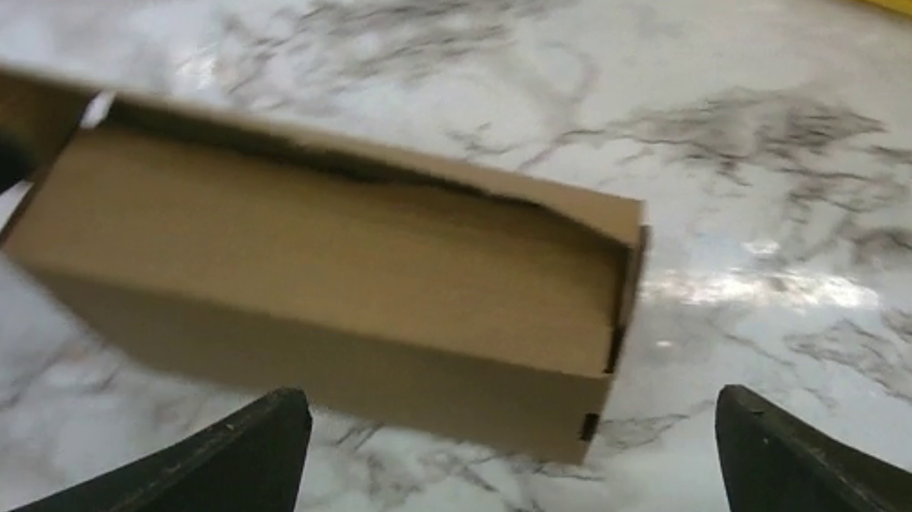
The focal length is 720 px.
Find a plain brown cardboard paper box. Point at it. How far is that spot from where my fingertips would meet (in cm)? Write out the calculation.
Where the fingertips would meet: at (508, 406), depth ≈ 14.9 cm
Plain brown cardboard paper box: at (445, 297), depth ≈ 20.1 cm
Forward = object depth - fingertip depth = 20.1 - 14.9 = 5.2 cm
Right of the fingertips ≈ -2.0 cm
Down from the fingertips ≈ -2.3 cm
Distance = sqrt(forward^2 + right^2 + down^2) = sqrt(5.2^2 + (-2.0)^2 + (-2.3)^2) = 6.0 cm
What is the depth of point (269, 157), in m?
0.212
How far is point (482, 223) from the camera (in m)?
0.207
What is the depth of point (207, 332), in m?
0.228
